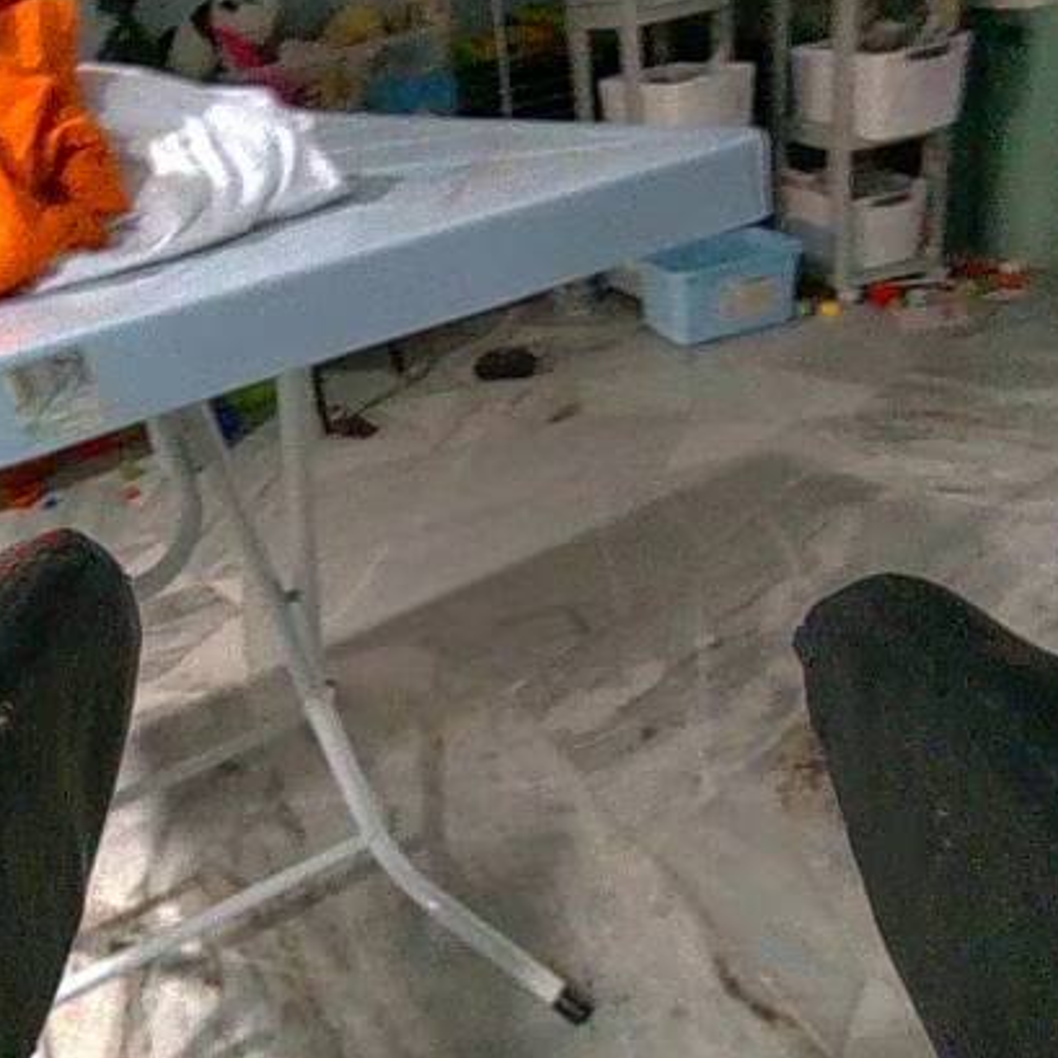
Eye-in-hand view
true width of the small barcode sticker at pixel 58,404	3 centimeters
the small barcode sticker at pixel 58,404 distance from lens	41 centimeters
